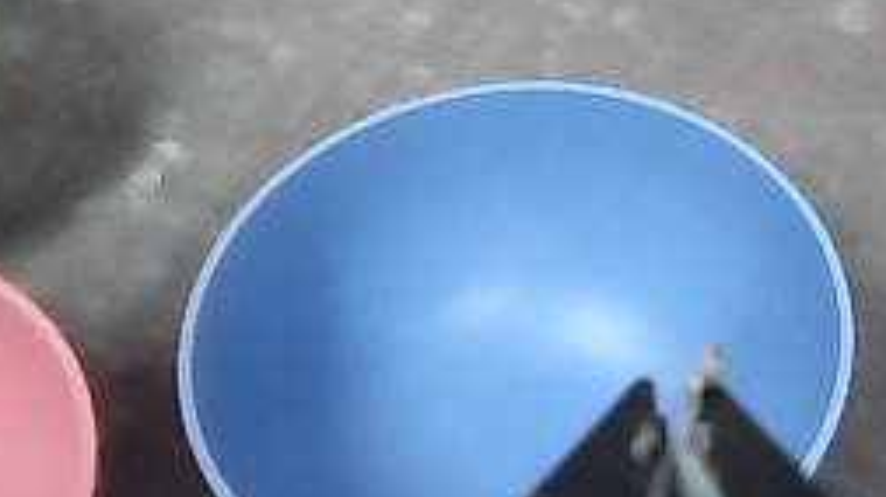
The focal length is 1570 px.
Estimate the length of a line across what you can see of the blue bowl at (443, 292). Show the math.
Physical size: about 14.7 cm
Opposite edges: (191, 433), (812, 214)
Size in pixels = sqrt((812 - 191)^2 + (433 - 214)^2) = 658 px
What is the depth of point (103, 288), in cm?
44.7
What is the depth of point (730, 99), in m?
0.501
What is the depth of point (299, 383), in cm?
38.6
